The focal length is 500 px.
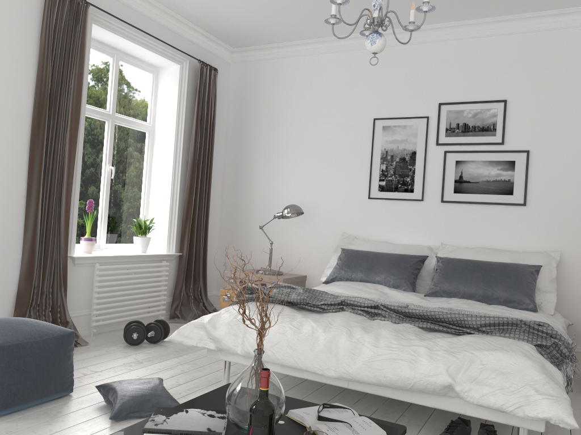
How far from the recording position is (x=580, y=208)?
419cm

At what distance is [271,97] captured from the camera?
561 centimetres

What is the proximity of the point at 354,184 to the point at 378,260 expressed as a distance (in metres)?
1.03

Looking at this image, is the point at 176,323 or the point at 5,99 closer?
the point at 5,99

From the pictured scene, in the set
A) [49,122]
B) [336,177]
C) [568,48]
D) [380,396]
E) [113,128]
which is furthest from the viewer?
[336,177]

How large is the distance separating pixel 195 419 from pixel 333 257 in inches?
126

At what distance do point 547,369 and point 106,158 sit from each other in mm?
4018

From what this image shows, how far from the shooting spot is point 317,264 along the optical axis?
5.26 meters

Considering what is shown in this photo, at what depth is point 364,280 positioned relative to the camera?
4.30 m

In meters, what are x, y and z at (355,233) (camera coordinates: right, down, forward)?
(0.66, 0.16, 5.08)

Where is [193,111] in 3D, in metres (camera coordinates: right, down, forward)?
(-1.03, -1.13, 5.34)

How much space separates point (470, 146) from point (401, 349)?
107 inches

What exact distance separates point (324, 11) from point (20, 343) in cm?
366

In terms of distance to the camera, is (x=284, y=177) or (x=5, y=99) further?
(x=284, y=177)

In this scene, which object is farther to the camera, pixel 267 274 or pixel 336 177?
pixel 336 177

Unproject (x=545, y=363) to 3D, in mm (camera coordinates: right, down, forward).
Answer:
(1204, 693, 2376)

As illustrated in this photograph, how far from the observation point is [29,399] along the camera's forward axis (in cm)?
257

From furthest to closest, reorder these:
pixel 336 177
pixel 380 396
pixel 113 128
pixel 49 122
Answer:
pixel 336 177 → pixel 113 128 → pixel 49 122 → pixel 380 396

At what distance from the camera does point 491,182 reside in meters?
4.51

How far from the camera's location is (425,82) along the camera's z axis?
15.8ft

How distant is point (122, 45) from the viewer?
15.3 feet

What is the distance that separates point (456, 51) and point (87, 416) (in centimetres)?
423

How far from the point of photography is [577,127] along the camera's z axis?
4219mm
